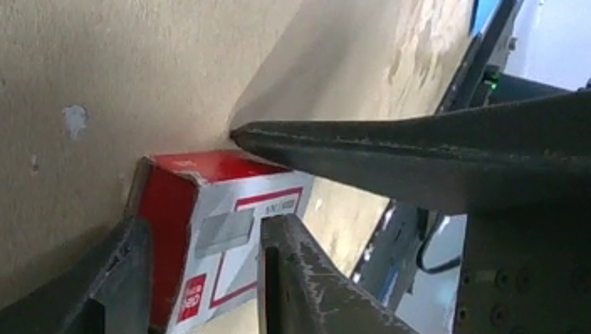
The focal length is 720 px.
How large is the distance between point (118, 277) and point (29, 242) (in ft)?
0.09

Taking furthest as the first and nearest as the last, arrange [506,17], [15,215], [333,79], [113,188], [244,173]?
[506,17] > [333,79] > [244,173] > [113,188] > [15,215]

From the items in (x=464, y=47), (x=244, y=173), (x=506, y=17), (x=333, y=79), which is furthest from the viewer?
(x=506, y=17)

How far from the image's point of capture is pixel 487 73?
50.3 centimetres

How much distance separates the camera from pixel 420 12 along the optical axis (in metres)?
0.34

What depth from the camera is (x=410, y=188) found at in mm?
197

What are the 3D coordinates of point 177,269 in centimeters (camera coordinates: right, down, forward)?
(-2.6, 2.2, 15.6)

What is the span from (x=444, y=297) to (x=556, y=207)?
0.40 metres

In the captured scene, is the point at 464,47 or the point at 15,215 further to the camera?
the point at 464,47

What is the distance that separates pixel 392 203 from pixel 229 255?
240mm

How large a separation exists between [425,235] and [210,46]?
342 millimetres

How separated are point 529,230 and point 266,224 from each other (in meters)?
0.09

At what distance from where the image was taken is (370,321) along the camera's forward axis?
93 mm

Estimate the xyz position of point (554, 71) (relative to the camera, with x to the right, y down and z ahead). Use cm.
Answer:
(28.8, -10.8, 81.5)

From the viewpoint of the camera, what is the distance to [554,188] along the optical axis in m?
0.17

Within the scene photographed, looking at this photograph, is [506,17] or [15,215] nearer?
[15,215]

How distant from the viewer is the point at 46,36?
11.2 cm

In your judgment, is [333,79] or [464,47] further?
[464,47]

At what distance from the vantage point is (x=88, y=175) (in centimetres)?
13.6

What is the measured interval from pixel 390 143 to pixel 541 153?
0.03m

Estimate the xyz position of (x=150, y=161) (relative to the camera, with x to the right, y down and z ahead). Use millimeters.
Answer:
(-31, -1, 153)

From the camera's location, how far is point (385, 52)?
303mm

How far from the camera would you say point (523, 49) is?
74.7 centimetres
